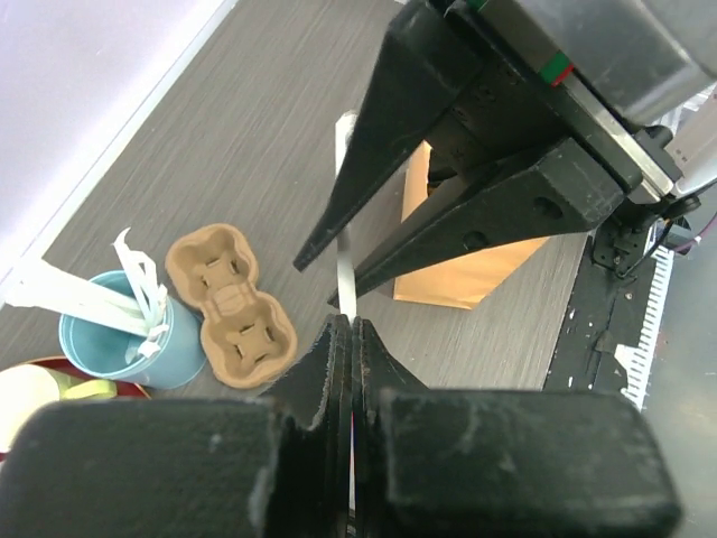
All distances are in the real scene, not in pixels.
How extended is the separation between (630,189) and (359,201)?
81 mm

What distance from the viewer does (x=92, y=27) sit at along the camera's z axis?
0.586 m

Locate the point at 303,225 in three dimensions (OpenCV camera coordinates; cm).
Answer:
(-8.3, -6.7, 64.6)

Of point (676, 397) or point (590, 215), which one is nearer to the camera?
point (590, 215)

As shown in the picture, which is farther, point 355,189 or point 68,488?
point 355,189

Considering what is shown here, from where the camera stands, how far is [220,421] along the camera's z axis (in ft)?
0.109

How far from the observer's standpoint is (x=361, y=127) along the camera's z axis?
13.3cm

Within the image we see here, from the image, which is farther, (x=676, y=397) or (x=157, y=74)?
(x=157, y=74)

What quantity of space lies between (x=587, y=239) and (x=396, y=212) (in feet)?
0.958

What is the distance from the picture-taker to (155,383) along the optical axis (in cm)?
51.5

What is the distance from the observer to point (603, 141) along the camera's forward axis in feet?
0.345

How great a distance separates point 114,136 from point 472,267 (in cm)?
59.3

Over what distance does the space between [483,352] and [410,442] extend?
593mm

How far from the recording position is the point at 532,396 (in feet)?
0.115

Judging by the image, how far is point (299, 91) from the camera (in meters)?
0.729

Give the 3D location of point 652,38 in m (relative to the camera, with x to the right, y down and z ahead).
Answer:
(0.057, -0.045, 0.084)

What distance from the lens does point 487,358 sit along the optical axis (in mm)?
593
